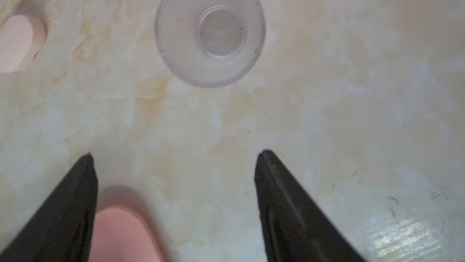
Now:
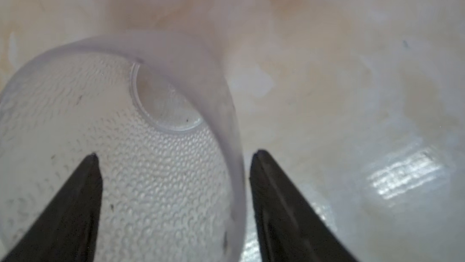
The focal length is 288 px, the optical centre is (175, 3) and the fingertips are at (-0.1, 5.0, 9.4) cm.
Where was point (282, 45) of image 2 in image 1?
[284, 15]
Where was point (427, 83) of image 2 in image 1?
[359, 40]
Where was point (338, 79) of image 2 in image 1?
[313, 36]
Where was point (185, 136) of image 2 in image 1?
[224, 61]
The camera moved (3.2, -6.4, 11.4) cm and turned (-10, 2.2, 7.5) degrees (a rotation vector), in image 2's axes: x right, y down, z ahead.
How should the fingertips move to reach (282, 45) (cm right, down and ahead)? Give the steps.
Match in image 1: (284, 15)
Lens distortion: small
With the camera's turn undone = (284, 15) rotated by (10, -2.2, -7.5) degrees = (270, -49)
Parallax in y = -49 - 45 = -94 px
Pixels from centre = -49 - 3 = -52 px
Depth = (focal length × move down - pixels from centre × move ahead) / parallax = (288 × (-6.4) - (-52) × 11.4) / (-94) = (-1843.2 - (-592.8)) / (-94) = -1250.4 / (-94) = 13.3 cm
Right of the camera ≈ 5.0 cm
Down from the camera ≈ 1.8 cm
From the fingertips = (right, down, depth) - fingertips = (5.0, 1.8, 13.3) - (-0.1, 5.0, 9.4) = (5.1, -3.2, 3.9) cm
If I closed now, would that point be between the fingertips? no
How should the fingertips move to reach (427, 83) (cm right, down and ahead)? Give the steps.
Match in image 1: (359, 40)
Lens distortion: small
With the camera's turn undone = (359, 40) rotated by (10, -2.2, -7.5) degrees = (344, -34)
Parallax in y = -34 - 83 = -117 px
Pixels from centre = -34 - 3 = -37 px
Depth = (focal length × move down - pixels from centre × move ahead) / parallax = (288 × (-6.4) - (-37) × 11.4) / (-117) = (-1843.2 - (-421.8)) / (-117) = -1421.4 / (-117) = 12.1 cm
Right of the camera ≈ 10.6 cm
Down from the camera ≈ 3.2 cm
From the fingertips = (right, down, depth) - fingertips = (10.6, 3.2, 12.1) - (-0.1, 5.0, 9.4) = (10.7, -1.8, 2.7) cm
If I closed now, would that point be between the fingertips? no
